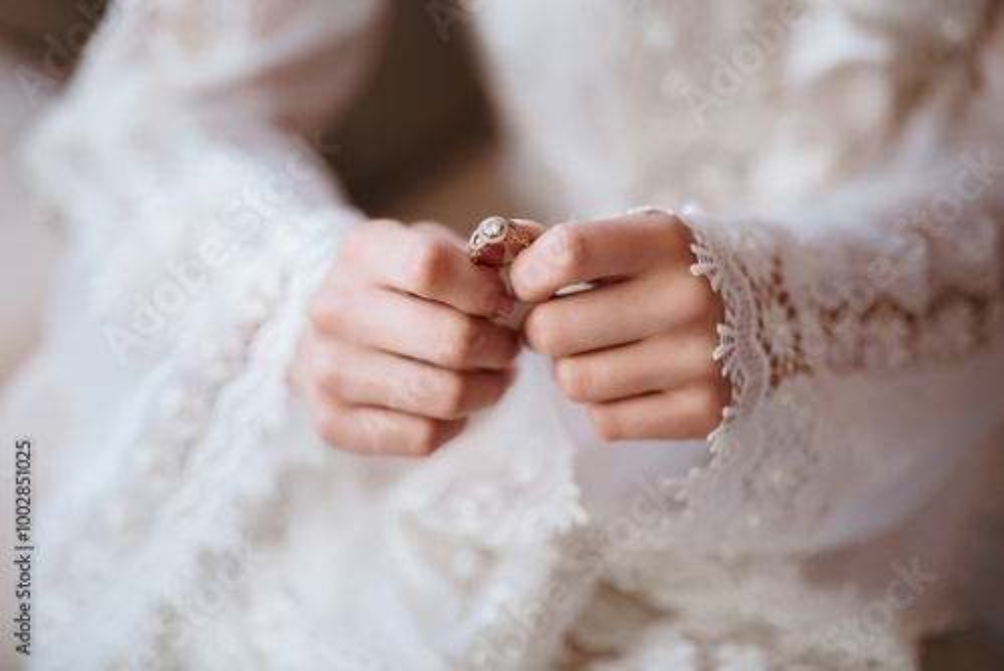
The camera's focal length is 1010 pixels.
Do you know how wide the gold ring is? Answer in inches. 0.8
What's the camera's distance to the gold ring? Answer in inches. 13.7
